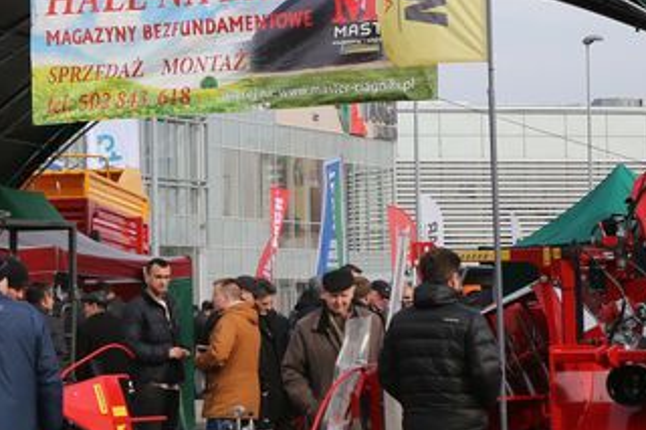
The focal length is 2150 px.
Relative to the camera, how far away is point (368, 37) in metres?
20.5

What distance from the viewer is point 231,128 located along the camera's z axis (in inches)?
2678

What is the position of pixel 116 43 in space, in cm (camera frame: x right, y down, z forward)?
(-207, -172, 2142)

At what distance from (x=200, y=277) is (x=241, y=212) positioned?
3866 mm

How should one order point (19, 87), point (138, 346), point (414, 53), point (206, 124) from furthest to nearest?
point (206, 124)
point (19, 87)
point (138, 346)
point (414, 53)

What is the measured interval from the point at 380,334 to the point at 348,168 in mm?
65772

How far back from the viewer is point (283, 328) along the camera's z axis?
18299mm

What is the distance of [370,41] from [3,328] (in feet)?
32.7

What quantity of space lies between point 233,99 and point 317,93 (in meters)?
0.91

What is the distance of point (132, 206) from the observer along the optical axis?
29.8 meters

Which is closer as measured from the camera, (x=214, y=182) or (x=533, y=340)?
(x=533, y=340)

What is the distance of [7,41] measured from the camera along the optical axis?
24879mm

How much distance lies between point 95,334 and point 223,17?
430 centimetres

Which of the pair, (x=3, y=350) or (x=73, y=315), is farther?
(x=73, y=315)

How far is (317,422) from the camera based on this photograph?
12311 millimetres

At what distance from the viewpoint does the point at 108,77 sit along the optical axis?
21.5m

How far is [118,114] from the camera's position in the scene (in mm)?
21430

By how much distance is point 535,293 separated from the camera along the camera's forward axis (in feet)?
50.7

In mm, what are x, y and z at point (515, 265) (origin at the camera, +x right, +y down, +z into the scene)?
(1851, 483, 20861)

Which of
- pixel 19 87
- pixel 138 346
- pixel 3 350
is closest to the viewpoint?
pixel 3 350

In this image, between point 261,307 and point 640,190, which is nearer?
point 640,190

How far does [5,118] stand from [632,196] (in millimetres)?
15845

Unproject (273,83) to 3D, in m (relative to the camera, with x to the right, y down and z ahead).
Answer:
(-0.48, -1.28, 20.99)
